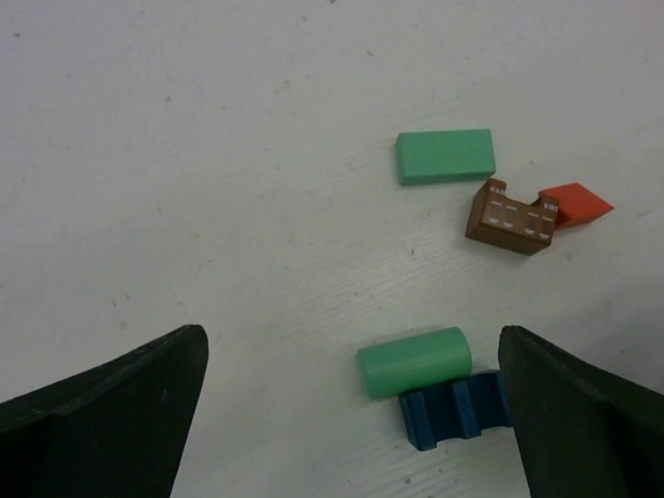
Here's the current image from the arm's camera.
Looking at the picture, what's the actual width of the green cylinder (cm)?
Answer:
2.8 centimetres
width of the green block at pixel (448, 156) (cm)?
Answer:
3.1 centimetres
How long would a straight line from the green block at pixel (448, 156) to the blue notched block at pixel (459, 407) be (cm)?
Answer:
15.0 centimetres
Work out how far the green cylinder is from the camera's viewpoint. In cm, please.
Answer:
26.2 centimetres
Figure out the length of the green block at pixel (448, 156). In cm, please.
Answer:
6.1 centimetres
